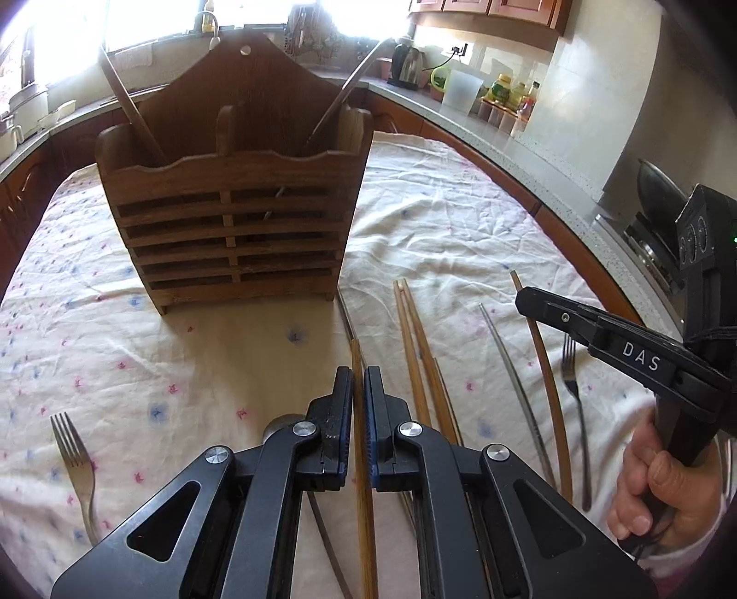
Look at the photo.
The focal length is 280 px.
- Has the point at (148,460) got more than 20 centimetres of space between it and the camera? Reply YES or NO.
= NO
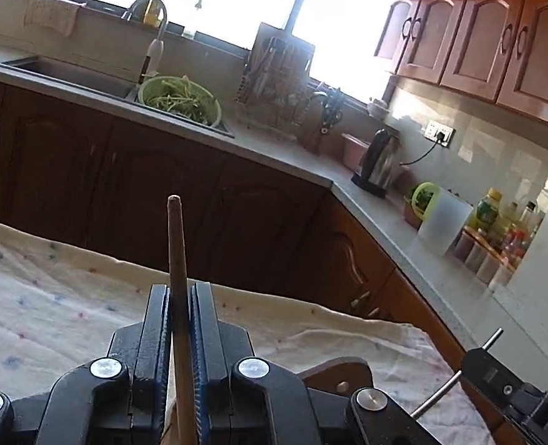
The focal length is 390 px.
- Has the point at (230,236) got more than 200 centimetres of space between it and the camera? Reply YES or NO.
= NO
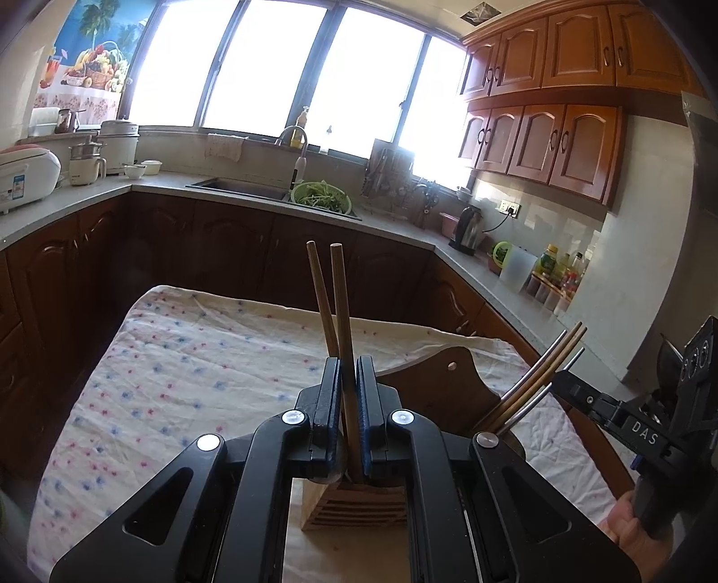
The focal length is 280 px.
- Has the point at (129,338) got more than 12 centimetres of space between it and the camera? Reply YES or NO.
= YES
